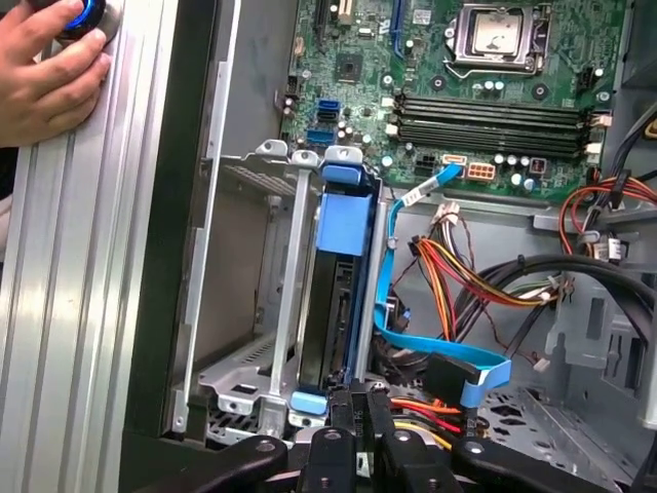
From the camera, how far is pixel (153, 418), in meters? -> 0.183 meters
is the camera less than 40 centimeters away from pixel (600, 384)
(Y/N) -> Y
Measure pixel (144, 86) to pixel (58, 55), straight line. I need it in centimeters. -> 6.9 centimeters
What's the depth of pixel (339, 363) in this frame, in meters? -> 0.192 meters
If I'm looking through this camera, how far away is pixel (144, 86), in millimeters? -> 376 millimeters
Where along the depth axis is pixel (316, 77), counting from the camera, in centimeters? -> 33.2 centimeters
